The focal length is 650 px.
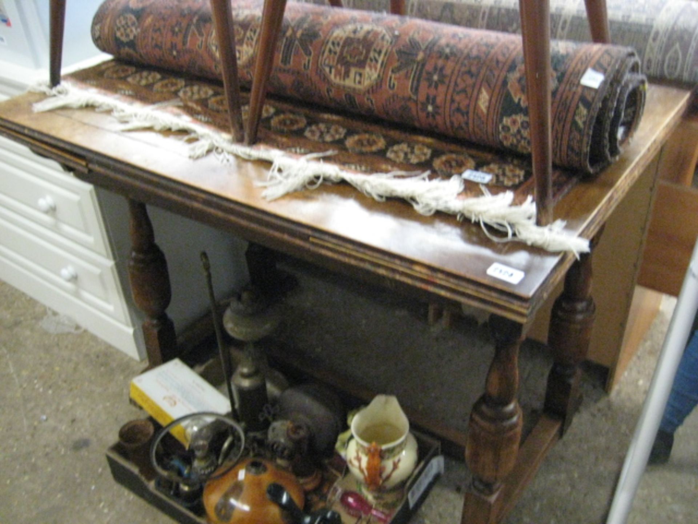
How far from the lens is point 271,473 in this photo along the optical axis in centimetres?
106

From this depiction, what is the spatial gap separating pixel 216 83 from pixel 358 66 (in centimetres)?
34

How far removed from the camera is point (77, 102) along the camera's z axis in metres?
1.12

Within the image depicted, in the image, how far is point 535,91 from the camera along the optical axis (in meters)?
0.69

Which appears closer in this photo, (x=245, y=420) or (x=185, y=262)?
(x=245, y=420)

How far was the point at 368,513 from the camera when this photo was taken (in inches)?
42.8

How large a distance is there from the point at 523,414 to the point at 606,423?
6.7 inches

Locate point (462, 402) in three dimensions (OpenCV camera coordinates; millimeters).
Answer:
(250, 308, 1418)

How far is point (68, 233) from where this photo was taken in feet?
4.84

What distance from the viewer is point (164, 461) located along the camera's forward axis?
1180 mm

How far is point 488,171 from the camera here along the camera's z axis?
87cm

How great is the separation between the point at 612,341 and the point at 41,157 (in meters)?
1.30

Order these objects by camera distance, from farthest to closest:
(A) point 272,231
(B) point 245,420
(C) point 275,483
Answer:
(B) point 245,420 > (C) point 275,483 > (A) point 272,231

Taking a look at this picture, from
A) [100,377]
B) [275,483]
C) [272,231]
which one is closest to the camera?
[272,231]

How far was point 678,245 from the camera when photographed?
126 centimetres

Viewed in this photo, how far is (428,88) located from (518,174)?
0.17 m

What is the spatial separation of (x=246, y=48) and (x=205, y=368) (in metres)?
0.72

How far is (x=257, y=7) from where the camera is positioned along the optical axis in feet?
3.55

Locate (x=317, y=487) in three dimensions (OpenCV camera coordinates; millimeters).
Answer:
(-56, 409, 1174)

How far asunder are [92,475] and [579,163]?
1.06 meters

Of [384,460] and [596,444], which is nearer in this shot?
[384,460]

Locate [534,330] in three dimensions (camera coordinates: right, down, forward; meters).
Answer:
(0.43, 0.16, 1.51)

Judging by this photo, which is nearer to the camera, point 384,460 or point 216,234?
point 384,460
